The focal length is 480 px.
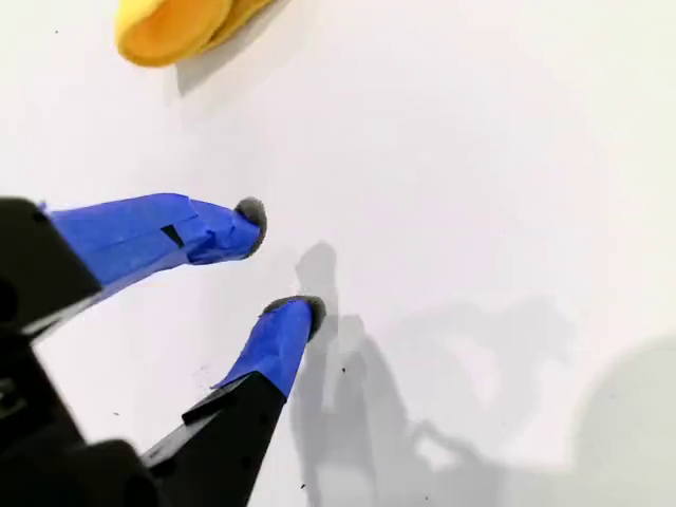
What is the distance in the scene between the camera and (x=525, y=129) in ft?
0.441

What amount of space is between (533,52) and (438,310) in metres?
0.079

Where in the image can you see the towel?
[174,25]

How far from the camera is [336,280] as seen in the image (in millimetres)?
168

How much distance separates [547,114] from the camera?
13.2 centimetres

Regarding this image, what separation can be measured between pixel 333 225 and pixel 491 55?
7.2 centimetres

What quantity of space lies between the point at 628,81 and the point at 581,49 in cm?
1.5

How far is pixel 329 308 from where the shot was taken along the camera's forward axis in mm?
169

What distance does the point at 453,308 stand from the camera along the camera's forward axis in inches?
5.82

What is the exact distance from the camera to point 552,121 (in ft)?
0.431

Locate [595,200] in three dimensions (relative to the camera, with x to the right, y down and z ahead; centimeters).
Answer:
(6.8, -1.4, 12.8)

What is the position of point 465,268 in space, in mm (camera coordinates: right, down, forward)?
(38, 5, 145)

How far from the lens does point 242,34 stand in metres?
0.191

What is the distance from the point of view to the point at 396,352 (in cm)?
15.8

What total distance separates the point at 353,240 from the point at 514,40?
7.7 cm
